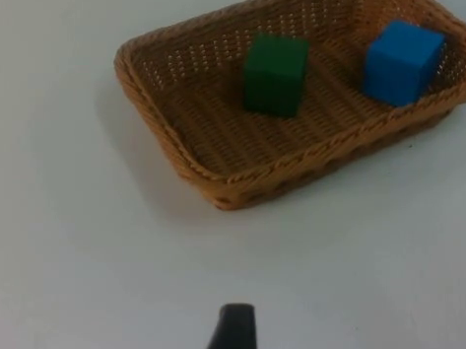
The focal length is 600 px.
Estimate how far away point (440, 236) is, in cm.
46.9
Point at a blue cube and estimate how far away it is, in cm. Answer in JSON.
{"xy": [404, 58], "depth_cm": 50.7}
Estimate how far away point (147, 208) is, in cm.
49.0
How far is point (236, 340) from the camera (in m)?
0.098
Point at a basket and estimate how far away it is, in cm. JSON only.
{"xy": [180, 71], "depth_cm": 55.5}
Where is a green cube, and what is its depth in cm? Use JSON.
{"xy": [274, 69], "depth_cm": 50.2}
